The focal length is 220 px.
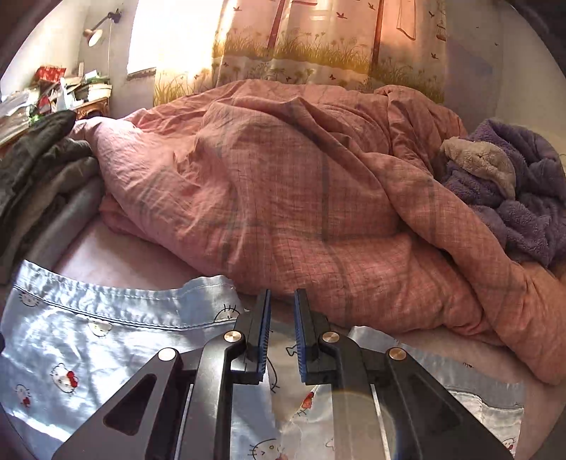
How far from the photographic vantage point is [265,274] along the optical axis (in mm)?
177

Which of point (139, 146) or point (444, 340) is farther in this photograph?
point (139, 146)

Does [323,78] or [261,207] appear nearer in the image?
[261,207]

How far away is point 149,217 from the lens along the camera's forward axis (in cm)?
19.5

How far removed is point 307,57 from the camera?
710mm

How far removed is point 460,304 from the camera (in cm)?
17.9

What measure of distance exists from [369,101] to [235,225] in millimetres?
533

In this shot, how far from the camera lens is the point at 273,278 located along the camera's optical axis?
17.7cm

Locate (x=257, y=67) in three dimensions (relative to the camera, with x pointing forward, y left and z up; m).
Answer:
(0.793, 0.120, 0.813)

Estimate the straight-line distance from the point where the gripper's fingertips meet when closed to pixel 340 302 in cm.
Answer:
7.0

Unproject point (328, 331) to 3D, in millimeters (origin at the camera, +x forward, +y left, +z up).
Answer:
(81, -19, -38)

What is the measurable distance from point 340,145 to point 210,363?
9.00 inches

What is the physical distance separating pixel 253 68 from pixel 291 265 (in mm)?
1045

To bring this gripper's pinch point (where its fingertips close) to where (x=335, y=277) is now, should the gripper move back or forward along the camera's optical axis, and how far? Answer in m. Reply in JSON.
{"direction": "forward", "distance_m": 0.053}

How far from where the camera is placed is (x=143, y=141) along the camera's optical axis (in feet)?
0.97

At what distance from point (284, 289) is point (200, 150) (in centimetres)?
19.1

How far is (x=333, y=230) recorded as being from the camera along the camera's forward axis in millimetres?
214

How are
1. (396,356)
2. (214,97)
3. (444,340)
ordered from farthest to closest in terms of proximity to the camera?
(214,97) → (444,340) → (396,356)

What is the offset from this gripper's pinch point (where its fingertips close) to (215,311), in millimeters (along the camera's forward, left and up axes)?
(8, 47, -13)

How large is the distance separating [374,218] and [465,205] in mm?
124

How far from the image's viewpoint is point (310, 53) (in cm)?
69.1

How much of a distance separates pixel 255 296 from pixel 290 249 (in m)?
0.05

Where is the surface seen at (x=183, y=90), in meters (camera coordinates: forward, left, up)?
(0.833, 0.505, 0.755)

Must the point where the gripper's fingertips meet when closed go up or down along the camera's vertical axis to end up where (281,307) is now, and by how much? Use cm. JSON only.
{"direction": "down", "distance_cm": 2.5}

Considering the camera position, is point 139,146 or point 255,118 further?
point 139,146

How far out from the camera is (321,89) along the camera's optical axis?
55.4cm

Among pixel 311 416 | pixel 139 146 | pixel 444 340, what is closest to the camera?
pixel 311 416
